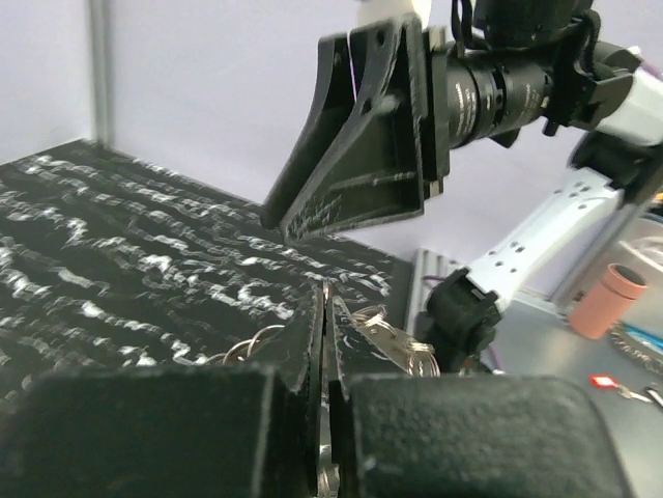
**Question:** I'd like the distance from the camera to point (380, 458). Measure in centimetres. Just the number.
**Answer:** 3.0

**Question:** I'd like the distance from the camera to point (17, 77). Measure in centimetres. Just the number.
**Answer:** 66.5

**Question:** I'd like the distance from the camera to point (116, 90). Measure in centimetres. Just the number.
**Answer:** 82.5

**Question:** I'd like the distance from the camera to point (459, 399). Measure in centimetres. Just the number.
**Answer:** 3.3

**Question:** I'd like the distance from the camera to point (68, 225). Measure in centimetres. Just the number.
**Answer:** 61.0

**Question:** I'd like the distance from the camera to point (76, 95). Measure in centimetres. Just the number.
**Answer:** 79.2

